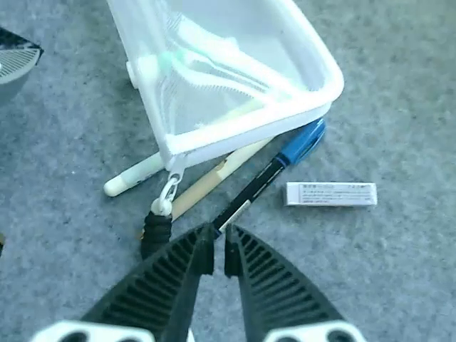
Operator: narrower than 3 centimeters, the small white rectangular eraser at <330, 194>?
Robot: yes
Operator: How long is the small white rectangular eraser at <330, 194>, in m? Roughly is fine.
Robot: 0.06 meters end to end.
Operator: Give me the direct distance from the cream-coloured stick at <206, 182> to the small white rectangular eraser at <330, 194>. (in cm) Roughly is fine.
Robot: Best guess: 8 centimeters.
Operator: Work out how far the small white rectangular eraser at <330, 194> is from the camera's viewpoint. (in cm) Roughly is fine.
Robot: Estimated at 21 centimeters.
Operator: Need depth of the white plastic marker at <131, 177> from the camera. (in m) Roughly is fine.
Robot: About 0.21 meters.
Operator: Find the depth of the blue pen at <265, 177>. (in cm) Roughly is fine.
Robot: 22 centimeters, roughly.
